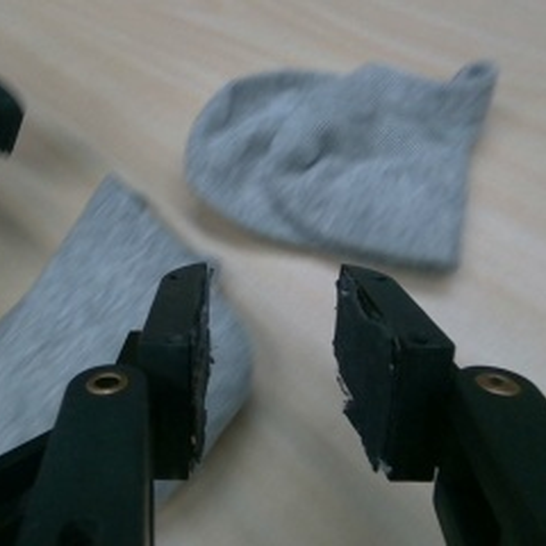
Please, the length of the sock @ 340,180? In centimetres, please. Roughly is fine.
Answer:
I'd put the sock @ 340,180 at 9 centimeters.
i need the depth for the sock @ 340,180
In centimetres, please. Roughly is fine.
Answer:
16 centimeters from the camera.
